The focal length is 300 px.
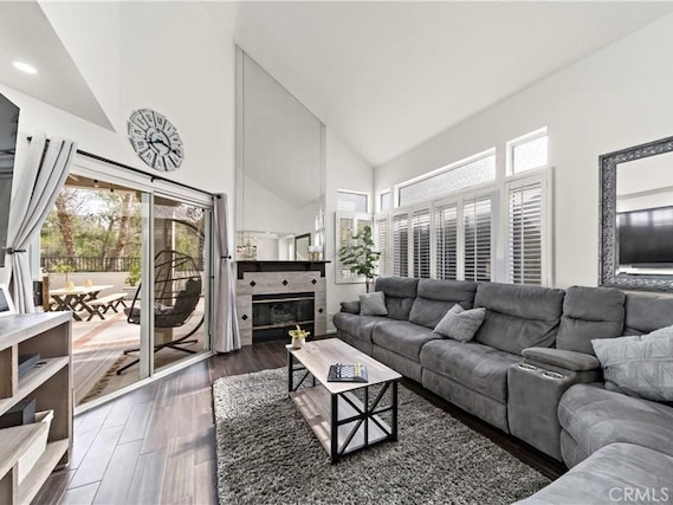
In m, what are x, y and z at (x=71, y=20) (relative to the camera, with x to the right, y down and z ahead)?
(-1.56, -1.36, 1.78)

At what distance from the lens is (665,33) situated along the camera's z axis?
203 cm

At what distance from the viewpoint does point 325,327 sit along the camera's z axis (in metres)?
4.89

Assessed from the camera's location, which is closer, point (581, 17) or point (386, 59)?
point (581, 17)

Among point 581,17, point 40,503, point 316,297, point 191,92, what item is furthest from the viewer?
point 316,297

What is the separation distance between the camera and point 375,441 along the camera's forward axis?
189 cm

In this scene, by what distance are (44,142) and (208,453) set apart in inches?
92.7

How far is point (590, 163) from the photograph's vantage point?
97.1 inches

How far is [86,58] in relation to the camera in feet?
6.67

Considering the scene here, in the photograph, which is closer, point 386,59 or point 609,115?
point 609,115

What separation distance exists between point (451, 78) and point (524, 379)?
2.99m

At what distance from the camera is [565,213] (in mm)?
2629

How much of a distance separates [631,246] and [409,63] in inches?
105

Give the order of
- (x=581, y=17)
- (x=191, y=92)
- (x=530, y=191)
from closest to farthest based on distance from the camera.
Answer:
1. (x=581, y=17)
2. (x=530, y=191)
3. (x=191, y=92)

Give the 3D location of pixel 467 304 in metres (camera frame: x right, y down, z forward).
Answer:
(1.44, 0.57, 3.23)

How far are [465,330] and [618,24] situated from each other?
269 centimetres

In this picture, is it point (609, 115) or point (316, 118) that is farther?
point (316, 118)

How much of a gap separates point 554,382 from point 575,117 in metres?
2.27

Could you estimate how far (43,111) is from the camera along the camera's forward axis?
2147 mm

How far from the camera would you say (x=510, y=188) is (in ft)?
10.2

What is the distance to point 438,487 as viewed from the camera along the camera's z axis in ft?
5.08

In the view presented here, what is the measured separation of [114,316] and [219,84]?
3.10m

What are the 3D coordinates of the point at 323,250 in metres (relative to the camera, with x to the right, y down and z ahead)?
(-0.21, -0.03, 5.00)
